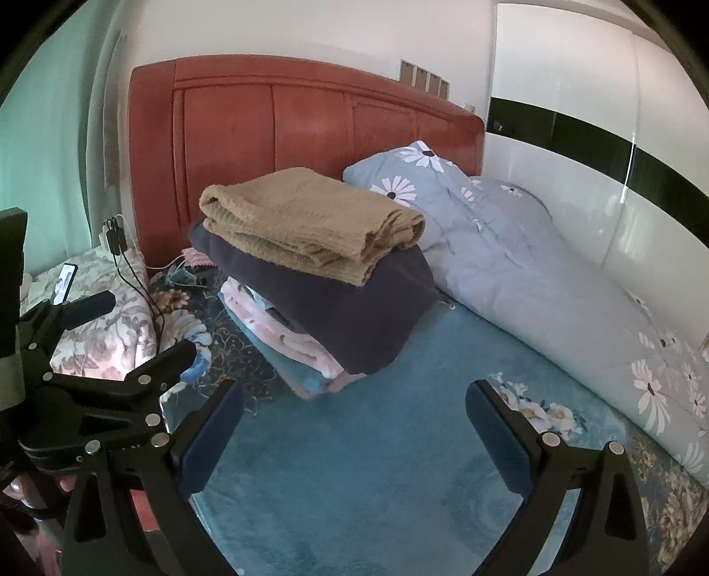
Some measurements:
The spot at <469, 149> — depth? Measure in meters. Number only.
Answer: 1.258
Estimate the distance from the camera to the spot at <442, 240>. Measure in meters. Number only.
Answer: 0.732
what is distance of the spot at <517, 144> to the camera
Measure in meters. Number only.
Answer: 1.306
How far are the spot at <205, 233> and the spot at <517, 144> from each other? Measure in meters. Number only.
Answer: 1.858
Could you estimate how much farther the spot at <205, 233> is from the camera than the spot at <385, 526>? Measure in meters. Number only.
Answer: 0.129
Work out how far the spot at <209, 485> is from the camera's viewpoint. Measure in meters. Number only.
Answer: 0.254
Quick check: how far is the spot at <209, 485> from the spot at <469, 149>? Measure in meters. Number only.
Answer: 1.717
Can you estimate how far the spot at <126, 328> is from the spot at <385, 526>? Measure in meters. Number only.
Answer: 0.479
